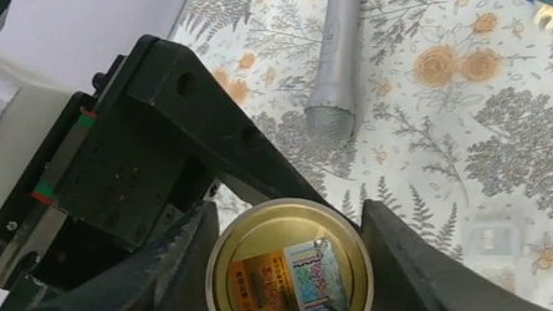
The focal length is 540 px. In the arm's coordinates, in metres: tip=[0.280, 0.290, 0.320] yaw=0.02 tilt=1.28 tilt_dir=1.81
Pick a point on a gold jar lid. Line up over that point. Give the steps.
Gold jar lid: pixel (290, 223)
Where the gripper would land: (548, 286)
Offset right in the image ≈ 0.012 m (measured parallel to the ground, though from here the point appears left of the landing spot)
Offset up in the image ≈ -0.006 m (measured parallel to the ground, though from here the point appears above the landing spot)
Image right, in the arm's axes = (cos(yaw), sin(yaw)) = (cos(0.02), sin(0.02)) = (1.000, 0.020)
Image up, in the arm's axes = (-sin(yaw), cos(yaw)) = (-0.020, 1.000)
Move = offset right · image right + offset up · image up = 0.012 · (1.000, 0.020) + (-0.006) · (-0.020, 1.000) = (0.012, -0.006) m
Goal = tip + move = (0.280, 0.290) + (0.012, -0.006) = (0.292, 0.284) m
Distance to move = √(0.012² + (-0.006)²) = 0.013 m
Already lined up (within 0.02 m)? 0.013 < 0.02, so yes
